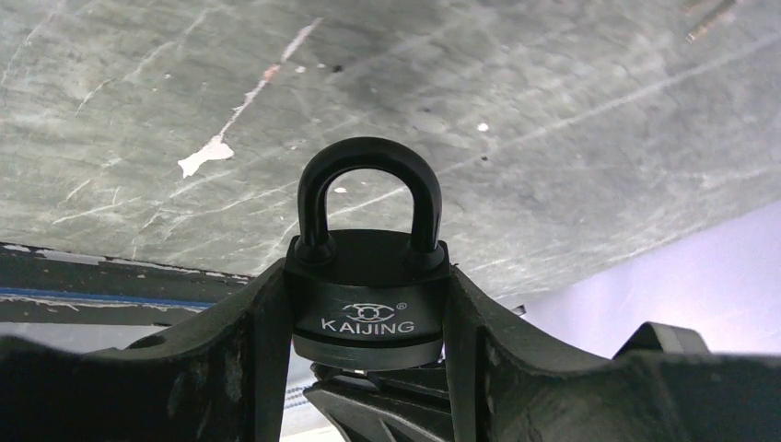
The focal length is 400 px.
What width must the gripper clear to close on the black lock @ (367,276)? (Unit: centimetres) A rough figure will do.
Maybe 5 centimetres.
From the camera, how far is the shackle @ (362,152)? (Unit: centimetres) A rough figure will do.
It's 10 centimetres away.
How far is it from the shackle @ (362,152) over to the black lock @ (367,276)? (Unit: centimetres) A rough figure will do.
Around 4 centimetres.
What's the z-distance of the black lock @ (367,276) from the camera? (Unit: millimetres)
The black lock @ (367,276) sits about 122 millimetres away.
